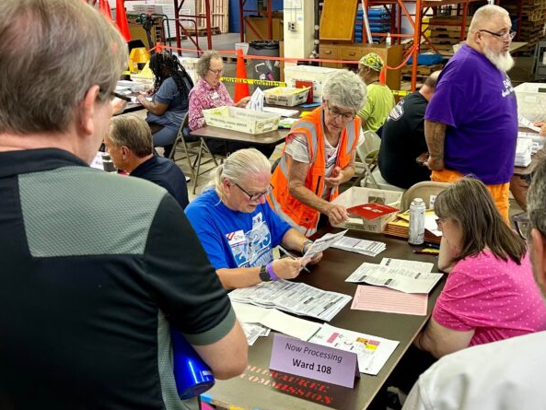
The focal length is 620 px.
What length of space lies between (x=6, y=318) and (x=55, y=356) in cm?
9

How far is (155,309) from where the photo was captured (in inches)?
38.8

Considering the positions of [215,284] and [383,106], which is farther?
[383,106]

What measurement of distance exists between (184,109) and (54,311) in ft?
19.8

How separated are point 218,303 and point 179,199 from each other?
2.80 metres

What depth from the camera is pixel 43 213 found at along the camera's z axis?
3.01ft

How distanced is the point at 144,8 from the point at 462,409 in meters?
14.8

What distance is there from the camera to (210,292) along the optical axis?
104 cm

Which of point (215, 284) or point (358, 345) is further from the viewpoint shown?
point (358, 345)

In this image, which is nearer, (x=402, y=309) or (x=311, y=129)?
(x=402, y=309)

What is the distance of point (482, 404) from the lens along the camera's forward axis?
2.58ft

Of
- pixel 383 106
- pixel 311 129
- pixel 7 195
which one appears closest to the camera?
pixel 7 195

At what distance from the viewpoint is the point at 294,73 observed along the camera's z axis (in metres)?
7.68

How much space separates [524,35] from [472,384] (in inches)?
593

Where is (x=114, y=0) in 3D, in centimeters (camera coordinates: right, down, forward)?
(-348, -452, 1447)

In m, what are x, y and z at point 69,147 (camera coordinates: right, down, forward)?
(-0.31, -0.09, 1.00)

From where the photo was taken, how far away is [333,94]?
331 centimetres

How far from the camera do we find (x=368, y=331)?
2281 millimetres

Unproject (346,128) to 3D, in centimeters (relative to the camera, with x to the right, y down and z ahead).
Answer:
(44, -44, 363)

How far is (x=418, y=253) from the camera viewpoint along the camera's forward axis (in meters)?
3.01

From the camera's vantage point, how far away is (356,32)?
11611mm

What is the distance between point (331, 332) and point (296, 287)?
40 centimetres

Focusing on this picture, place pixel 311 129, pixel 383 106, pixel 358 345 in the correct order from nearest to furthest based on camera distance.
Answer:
pixel 358 345, pixel 311 129, pixel 383 106
